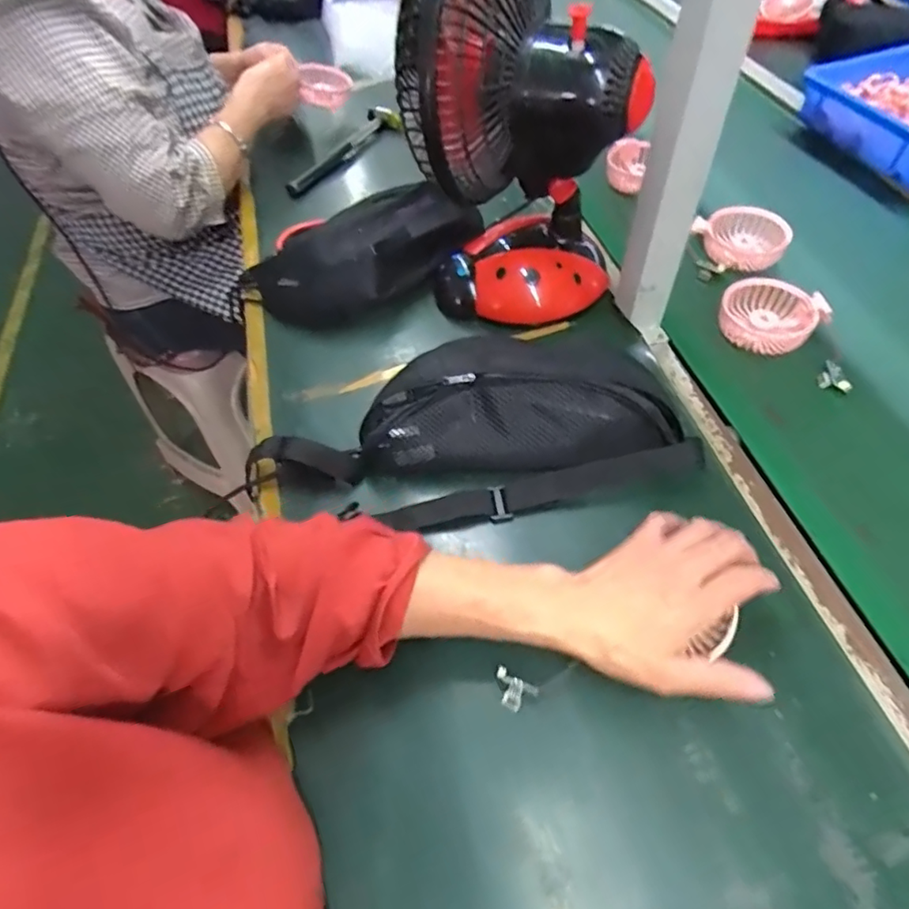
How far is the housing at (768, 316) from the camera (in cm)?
59.4
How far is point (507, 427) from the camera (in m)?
0.462
